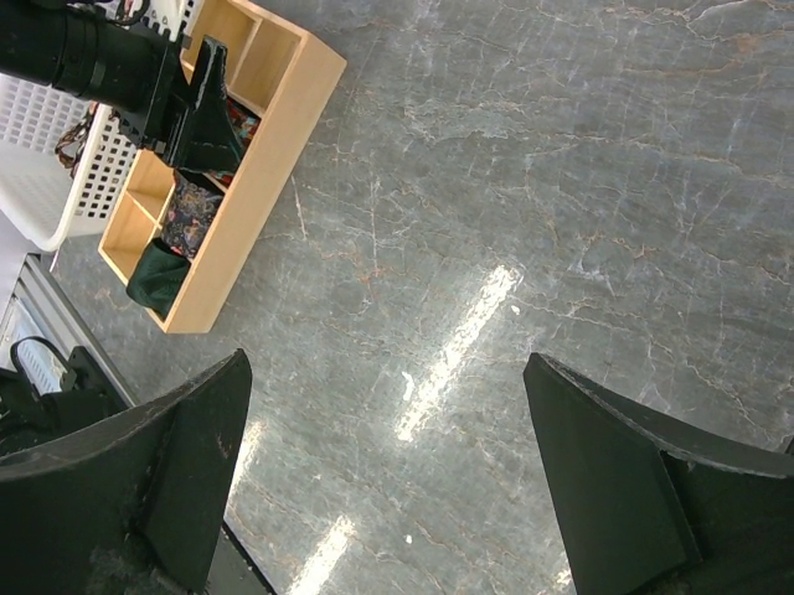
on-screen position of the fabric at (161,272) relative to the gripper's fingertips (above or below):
above
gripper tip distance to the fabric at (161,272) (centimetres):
38.6
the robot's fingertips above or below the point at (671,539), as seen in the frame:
above
